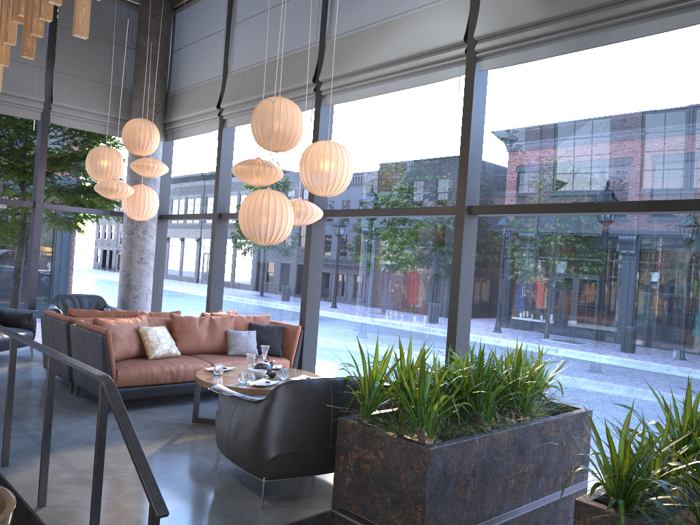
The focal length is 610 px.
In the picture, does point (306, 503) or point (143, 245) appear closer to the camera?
point (306, 503)

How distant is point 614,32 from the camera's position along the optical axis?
4.40m

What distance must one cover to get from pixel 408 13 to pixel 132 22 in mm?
5550

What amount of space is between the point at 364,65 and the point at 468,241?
2214 mm

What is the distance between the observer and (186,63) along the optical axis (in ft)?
30.1

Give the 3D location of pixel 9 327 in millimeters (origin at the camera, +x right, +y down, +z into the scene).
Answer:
(-4231, 811, 7526)

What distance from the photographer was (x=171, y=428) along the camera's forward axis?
500cm

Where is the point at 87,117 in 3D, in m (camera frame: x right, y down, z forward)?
(-3.92, -2.17, 9.04)

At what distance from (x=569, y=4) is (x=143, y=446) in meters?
4.60

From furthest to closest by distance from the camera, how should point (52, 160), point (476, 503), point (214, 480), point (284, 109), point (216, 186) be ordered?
point (52, 160), point (216, 186), point (284, 109), point (214, 480), point (476, 503)

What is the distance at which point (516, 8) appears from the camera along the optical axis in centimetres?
495

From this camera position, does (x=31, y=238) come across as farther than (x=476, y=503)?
Yes

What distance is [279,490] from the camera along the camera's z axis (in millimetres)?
3813

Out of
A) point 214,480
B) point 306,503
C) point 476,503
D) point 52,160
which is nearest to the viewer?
point 476,503

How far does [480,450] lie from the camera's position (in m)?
3.39

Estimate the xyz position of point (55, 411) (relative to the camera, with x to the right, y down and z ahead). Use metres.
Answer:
(-2.56, 1.29, 5.27)

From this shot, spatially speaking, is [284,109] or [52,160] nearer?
[284,109]

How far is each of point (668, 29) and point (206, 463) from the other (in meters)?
4.35

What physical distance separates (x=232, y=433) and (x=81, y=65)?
736 cm

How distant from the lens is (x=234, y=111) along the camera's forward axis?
8026mm

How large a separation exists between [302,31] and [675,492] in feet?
20.0

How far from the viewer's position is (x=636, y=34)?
428 centimetres

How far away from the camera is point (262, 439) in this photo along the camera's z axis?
3.56m
